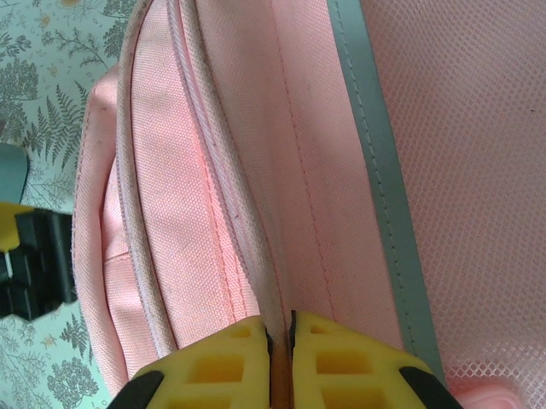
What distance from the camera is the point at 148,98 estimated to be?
119mm

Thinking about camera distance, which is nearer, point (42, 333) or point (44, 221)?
point (44, 221)

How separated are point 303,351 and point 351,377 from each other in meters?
0.013

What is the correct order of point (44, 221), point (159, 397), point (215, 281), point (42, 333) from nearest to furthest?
1. point (159, 397)
2. point (215, 281)
3. point (44, 221)
4. point (42, 333)

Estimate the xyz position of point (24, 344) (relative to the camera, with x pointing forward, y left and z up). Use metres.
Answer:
(0.379, 0.289, -0.162)

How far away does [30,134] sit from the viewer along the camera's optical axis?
393 millimetres

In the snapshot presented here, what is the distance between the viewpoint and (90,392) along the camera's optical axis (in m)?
0.338

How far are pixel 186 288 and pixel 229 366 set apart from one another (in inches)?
1.80

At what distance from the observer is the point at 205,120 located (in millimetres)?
91

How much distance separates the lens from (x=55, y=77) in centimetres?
38.2

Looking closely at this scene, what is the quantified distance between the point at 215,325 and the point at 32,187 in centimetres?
38.9

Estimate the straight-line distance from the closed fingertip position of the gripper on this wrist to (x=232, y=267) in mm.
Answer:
26

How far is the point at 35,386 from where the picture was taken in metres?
0.368

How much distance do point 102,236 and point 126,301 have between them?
3.2 centimetres

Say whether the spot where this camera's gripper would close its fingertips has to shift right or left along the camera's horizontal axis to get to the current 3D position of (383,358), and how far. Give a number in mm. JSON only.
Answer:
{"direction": "right", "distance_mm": 20}

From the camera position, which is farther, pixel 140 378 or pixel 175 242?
pixel 175 242

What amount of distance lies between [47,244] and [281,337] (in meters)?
0.183

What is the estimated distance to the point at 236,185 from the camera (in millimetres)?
87

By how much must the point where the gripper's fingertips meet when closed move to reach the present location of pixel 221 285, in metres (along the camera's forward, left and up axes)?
(0.016, 0.019, 0.009)

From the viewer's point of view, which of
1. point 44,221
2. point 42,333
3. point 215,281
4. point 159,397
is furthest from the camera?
point 42,333

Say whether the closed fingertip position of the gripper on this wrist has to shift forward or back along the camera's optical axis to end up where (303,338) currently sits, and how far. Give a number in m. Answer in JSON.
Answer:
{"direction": "back", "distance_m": 0.018}

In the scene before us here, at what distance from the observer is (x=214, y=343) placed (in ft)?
0.241

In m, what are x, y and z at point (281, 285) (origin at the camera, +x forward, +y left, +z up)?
(0.086, -0.002, -0.021)

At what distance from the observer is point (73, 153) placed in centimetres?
36.3

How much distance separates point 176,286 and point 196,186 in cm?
3.4

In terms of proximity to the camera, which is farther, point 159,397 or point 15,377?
point 15,377

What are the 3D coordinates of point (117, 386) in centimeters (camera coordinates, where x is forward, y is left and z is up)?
(12.8, 6.2, -7.1)
